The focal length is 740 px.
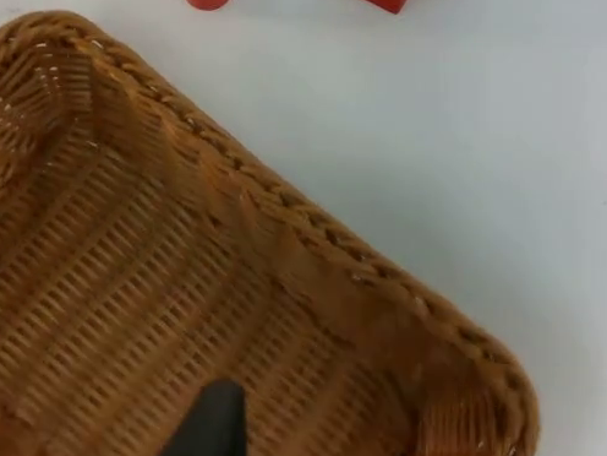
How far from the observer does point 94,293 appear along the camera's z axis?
370 mm

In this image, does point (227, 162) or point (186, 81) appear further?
point (186, 81)

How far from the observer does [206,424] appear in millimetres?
98

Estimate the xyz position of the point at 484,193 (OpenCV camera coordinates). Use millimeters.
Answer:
(94, -18, 393)

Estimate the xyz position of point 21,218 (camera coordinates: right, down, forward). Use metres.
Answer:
(-0.145, -0.005, 0.380)

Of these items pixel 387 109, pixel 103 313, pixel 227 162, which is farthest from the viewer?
pixel 387 109

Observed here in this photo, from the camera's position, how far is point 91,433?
0.350 metres

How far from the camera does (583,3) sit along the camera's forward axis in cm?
42.4

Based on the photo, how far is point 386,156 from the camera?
0.400m

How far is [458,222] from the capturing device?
1.276 ft

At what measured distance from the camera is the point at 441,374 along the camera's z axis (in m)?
0.323

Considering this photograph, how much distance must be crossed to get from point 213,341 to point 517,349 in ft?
0.486

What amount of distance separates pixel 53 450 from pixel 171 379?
0.203 feet

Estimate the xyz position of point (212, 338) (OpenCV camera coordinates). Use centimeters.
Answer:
(-4.5, 5.4, 36.3)

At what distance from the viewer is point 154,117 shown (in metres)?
0.348

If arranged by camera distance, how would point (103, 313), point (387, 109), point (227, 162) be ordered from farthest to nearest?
point (387, 109), point (103, 313), point (227, 162)

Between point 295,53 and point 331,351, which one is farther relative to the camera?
point 295,53

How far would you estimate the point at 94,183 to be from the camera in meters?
0.386

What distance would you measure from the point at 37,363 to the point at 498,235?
239 millimetres

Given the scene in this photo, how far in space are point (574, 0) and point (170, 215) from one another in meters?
0.253

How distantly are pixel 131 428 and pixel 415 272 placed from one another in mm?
159

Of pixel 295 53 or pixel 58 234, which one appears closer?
pixel 58 234
